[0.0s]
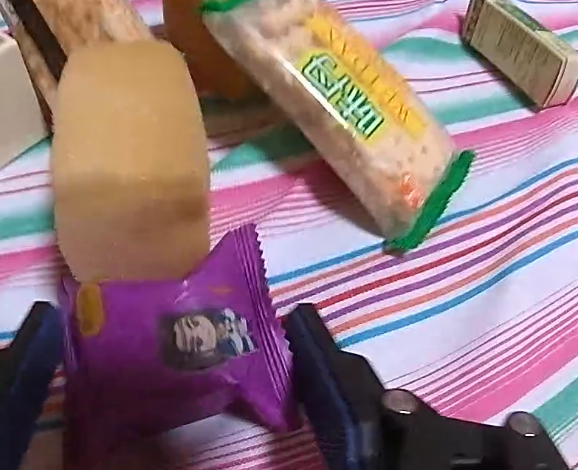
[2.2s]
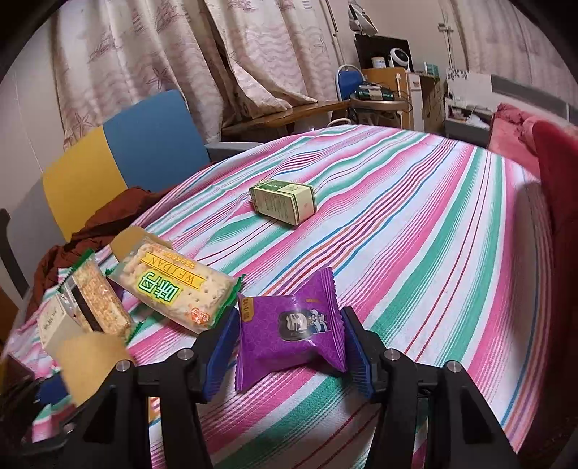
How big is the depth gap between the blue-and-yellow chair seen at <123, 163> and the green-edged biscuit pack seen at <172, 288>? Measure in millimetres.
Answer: 512 mm.
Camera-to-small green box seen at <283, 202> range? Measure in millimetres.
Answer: 204 mm.
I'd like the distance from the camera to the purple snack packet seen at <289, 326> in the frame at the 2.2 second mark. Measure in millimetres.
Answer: 94 mm.
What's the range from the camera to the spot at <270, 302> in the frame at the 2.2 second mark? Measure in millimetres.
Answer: 105 mm.
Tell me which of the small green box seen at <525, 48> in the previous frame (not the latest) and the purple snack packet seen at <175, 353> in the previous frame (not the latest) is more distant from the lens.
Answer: The small green box.
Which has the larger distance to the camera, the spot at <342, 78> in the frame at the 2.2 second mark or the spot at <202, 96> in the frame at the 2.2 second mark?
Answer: The spot at <342, 78> in the frame at the 2.2 second mark.
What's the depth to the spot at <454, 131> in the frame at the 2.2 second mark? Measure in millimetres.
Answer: 1477 mm.
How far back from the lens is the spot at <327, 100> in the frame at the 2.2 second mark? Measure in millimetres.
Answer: 1224 mm.
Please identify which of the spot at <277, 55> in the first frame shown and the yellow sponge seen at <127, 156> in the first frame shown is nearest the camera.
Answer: The yellow sponge seen at <127, 156> in the first frame shown.
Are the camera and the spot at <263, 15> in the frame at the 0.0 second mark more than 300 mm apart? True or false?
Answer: False.
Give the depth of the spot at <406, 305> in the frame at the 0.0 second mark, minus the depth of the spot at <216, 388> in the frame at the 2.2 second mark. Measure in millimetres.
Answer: 68 mm.
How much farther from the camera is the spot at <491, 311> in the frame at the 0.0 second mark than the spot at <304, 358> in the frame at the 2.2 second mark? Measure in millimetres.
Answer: 45 mm.
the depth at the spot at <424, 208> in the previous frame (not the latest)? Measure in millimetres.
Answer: 149 mm.
